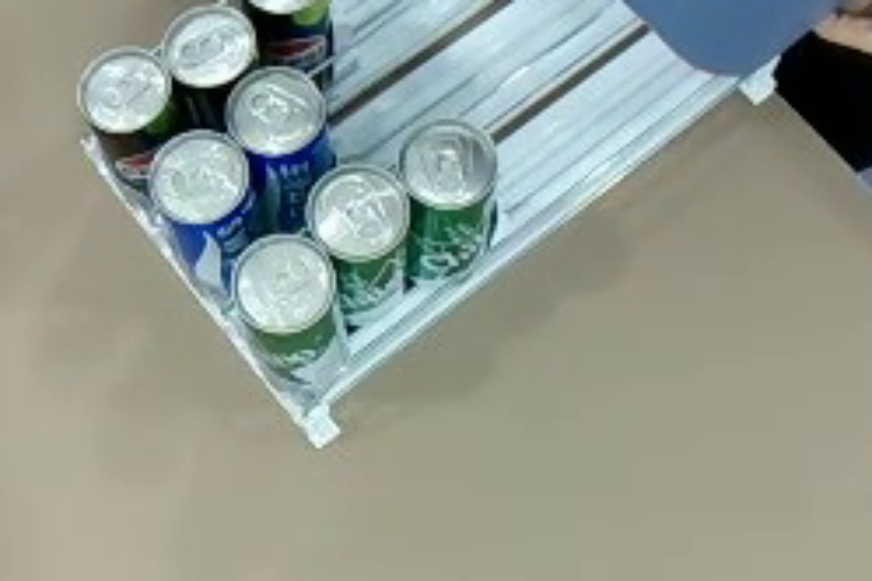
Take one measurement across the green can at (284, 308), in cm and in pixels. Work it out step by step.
True size ≈ 5.0 cm
Opposite edges: (236, 308), (337, 308)
Size in pixels = 337 − 236 = 101 px
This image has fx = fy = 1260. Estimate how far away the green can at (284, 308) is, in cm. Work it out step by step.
Depth = focal length × true size ÷ size in pixels = 1260 × 5.0 ÷ 101 = 62.4 cm
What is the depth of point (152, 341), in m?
0.755
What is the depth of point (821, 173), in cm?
78.4
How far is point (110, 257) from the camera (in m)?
0.771
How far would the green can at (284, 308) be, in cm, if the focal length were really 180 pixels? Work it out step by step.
Depth = focal length × true size ÷ size in pixels = 180 × 5.0 ÷ 101 = 8.9 cm
